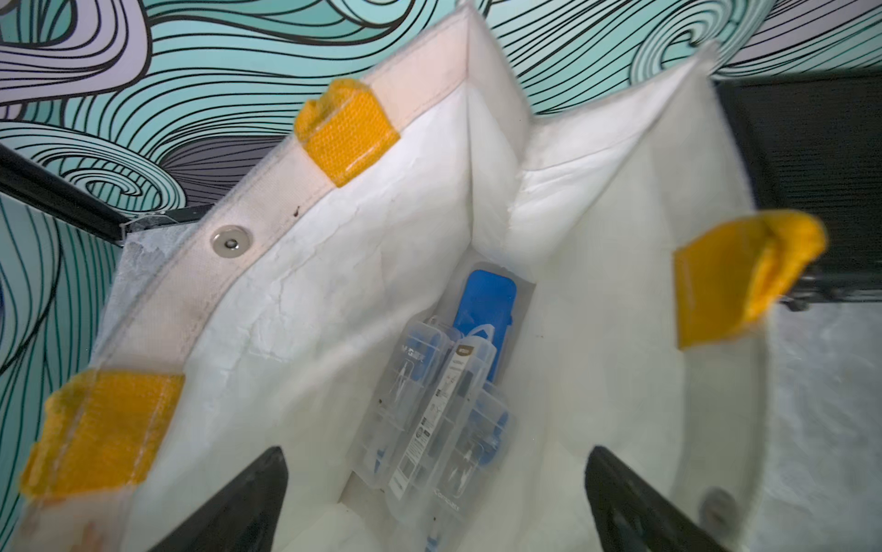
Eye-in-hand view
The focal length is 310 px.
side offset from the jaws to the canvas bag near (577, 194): right by 76 mm
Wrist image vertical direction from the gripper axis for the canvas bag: up
